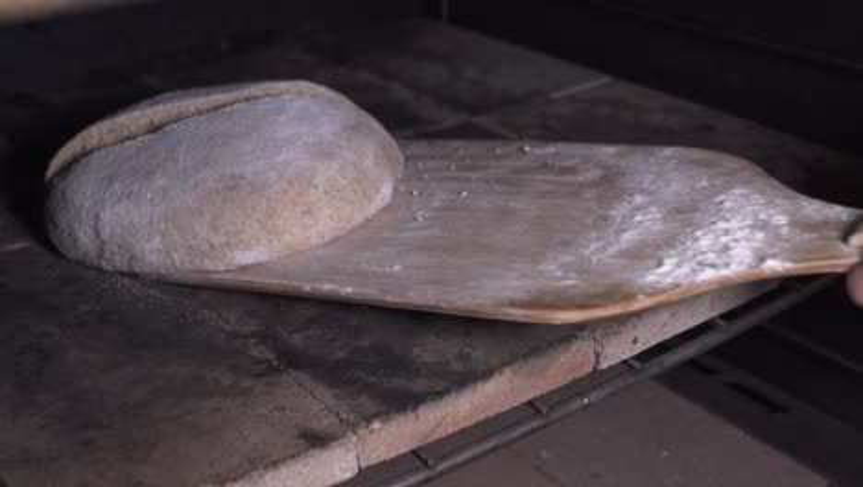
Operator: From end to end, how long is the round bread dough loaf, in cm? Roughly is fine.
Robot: 23 cm.
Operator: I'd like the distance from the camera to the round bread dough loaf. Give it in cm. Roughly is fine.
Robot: 105 cm.
